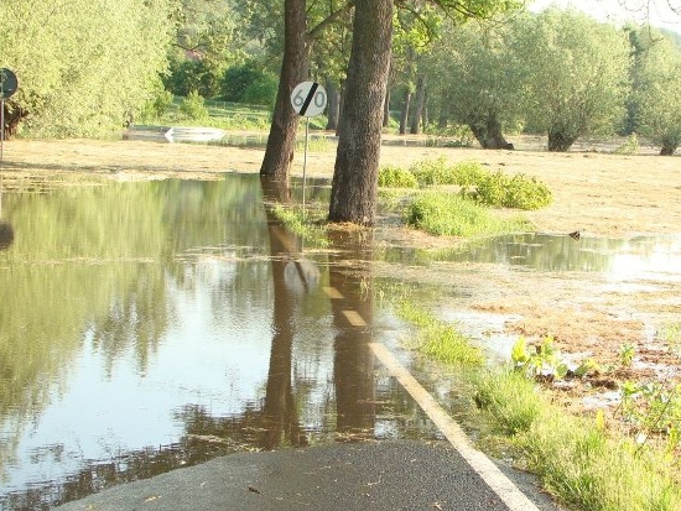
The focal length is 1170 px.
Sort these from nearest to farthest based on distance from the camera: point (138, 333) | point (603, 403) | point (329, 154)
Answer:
point (603, 403), point (138, 333), point (329, 154)

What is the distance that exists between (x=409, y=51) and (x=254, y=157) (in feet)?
103

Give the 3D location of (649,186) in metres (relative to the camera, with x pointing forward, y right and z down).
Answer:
(35.66, 9.44, -2.12)

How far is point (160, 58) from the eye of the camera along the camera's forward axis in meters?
56.2

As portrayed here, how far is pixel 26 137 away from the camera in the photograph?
46785mm

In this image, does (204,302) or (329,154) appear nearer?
(204,302)

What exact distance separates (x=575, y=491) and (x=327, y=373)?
2.91m

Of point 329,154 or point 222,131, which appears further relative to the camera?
point 222,131

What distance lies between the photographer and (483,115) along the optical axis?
69.1 meters

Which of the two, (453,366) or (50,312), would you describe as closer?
(453,366)

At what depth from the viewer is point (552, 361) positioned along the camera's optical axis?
8.36 meters

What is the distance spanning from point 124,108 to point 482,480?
46453 mm

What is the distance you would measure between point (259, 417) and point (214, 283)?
5441 millimetres

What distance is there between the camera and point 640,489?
5451 millimetres

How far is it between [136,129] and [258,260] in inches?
2256

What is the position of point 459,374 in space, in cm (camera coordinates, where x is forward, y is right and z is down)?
(833, 85, 85)

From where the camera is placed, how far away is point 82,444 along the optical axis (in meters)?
6.21

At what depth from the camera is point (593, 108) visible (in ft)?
214

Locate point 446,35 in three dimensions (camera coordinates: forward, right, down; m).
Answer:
(70.52, 6.37, -13.27)

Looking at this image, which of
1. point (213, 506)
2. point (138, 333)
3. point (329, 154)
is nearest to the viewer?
point (213, 506)

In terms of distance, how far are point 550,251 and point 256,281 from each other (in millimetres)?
5814

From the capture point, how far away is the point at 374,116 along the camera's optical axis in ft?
59.0

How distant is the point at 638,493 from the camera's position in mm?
5389
